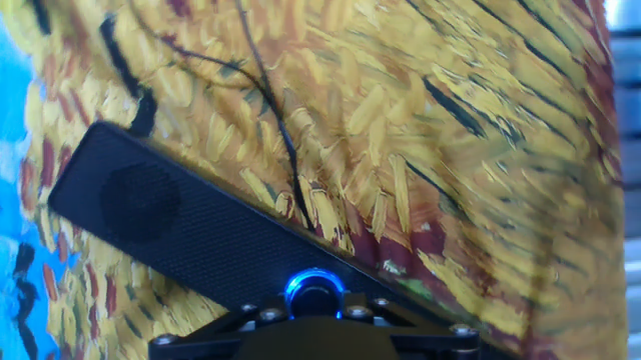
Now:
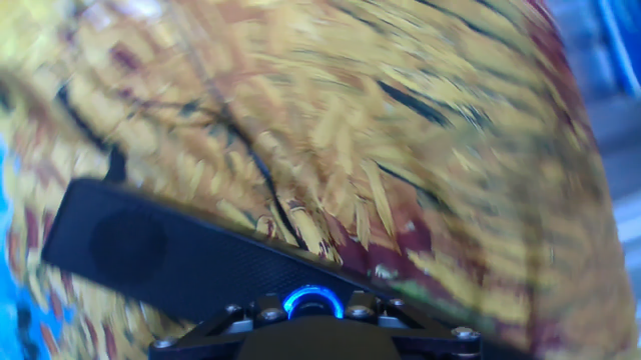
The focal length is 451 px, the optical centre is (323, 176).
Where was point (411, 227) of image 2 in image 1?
[426, 228]
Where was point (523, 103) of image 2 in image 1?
[560, 128]
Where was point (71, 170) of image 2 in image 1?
[97, 110]
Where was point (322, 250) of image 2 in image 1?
[335, 236]
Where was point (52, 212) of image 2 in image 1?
[71, 150]
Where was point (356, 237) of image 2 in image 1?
[370, 228]
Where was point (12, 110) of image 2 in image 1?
[48, 33]
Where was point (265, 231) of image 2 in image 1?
[284, 207]
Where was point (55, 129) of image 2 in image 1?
[89, 63]
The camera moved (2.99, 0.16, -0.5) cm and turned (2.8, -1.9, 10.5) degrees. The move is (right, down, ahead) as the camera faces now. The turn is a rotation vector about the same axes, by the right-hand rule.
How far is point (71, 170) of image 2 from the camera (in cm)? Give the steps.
In image 1: (97, 110)
Lens distortion: small
With the camera's turn undone = (97, 110) rotated by (-2.8, 1.9, -10.5) degrees = (110, 173)
Shift in x = 110 - 71 = 39 px
Pixels from centre = 110 - 323 = -213 px
Depth = (focal length * move right - pixels from centre * move ahead) / shift = (451 * 2.99 - (-213) * (-0.5)) / 39 = (1348.49 - 106.5) / 39 = 1241.99 / 39 = 31.8 cm
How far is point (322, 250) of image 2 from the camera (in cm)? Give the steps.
In image 1: (335, 236)
Lens distortion: small
With the camera's turn undone = (335, 236) rotated by (-2.8, 1.9, -10.5) degrees = (363, 254)
Shift in x = 363 - 322 = 41 px
Pixels from centre = 363 - 323 = 40 px
Depth = (focal length * move right - pixels from centre * move ahead) / shift = (451 * 2.99 - 40 * (-0.5)) / 41 = (1348.49 - (-20)) / 41 = 1368.49 / 41 = 33.4 cm
